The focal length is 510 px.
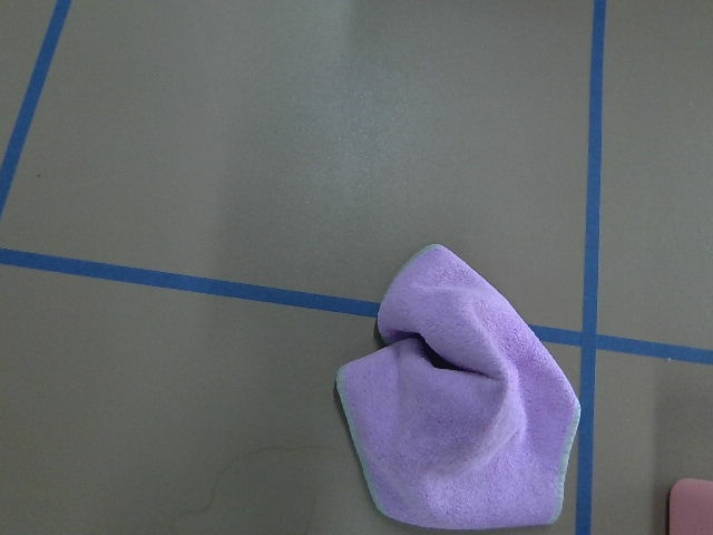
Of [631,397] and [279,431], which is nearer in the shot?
[279,431]

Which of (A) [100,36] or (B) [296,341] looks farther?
(A) [100,36]

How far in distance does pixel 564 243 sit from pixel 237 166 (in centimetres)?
23.1

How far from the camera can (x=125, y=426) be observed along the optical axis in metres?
0.309

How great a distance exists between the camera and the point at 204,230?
0.339 metres

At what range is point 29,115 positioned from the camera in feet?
1.137

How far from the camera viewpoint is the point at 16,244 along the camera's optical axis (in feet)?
1.074

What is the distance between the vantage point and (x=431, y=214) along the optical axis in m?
0.355

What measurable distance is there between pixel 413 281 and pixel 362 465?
0.115 meters

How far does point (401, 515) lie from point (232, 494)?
10.1cm

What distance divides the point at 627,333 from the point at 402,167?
0.190 meters

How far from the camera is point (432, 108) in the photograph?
14.66 inches

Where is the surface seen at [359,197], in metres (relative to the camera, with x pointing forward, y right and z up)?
(0.353, 0.001, 0.047)

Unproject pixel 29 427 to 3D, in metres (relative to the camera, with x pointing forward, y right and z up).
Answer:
(0.305, -0.195, -0.096)

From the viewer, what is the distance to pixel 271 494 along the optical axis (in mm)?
308

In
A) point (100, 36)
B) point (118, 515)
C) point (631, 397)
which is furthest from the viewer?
point (100, 36)

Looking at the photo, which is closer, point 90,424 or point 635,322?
point 90,424

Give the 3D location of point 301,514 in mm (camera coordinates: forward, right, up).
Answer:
(307, -34, -148)

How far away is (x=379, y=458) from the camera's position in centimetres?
29.1

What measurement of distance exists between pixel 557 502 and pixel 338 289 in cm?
18.6

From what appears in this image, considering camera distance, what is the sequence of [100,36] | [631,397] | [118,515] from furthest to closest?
[100,36] → [631,397] → [118,515]

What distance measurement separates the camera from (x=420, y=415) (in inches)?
10.59
